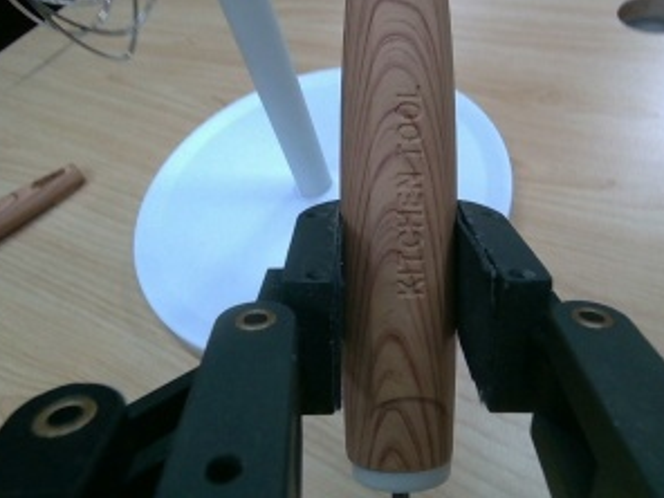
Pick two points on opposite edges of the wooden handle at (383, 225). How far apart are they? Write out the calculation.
Actual span: about 2.1 cm
Endpoints: (344, 225), (452, 225)
Span in pixels = 452 - 344 = 108 px
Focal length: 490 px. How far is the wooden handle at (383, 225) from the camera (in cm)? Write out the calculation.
Depth = focal length * actual span / span in pixels = 490 * 2.1 / 108 = 9.5 cm
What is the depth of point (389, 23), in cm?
9.1
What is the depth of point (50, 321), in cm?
25.6
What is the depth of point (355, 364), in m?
0.092
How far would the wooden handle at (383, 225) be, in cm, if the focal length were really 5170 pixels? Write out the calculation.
Depth = focal length * actual span / span in pixels = 5170 * 2.1 / 108 = 100.5 cm
